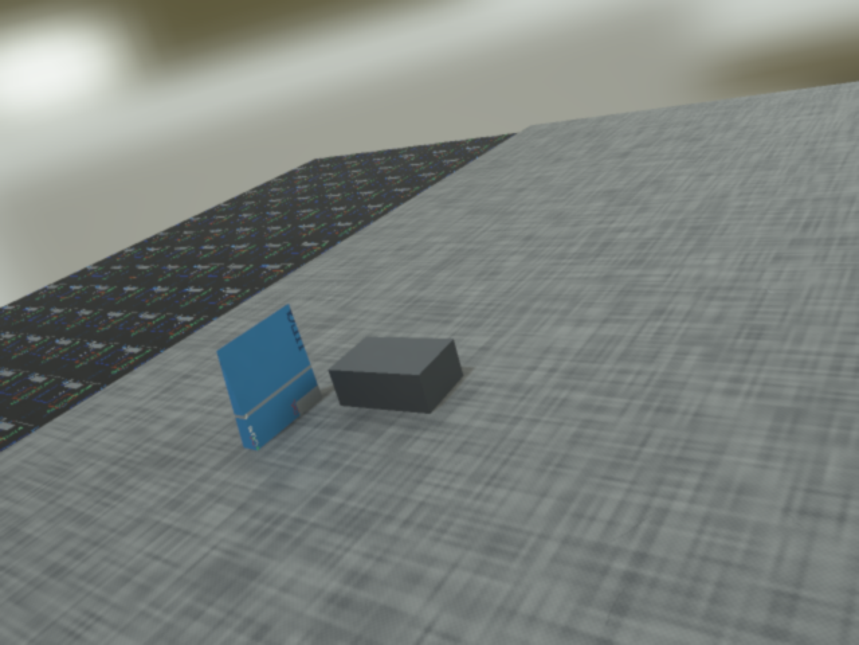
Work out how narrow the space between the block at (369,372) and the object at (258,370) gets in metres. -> Around 0.017 m.
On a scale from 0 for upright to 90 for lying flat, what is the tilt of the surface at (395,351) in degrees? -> Around 90 deg.
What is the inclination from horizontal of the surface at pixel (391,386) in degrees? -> Around 90 deg.
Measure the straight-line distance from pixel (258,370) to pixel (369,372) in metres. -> Around 0.054 m.
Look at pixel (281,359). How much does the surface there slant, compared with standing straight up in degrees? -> Around 0 deg.
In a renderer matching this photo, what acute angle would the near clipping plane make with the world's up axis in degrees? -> Around 23 deg.
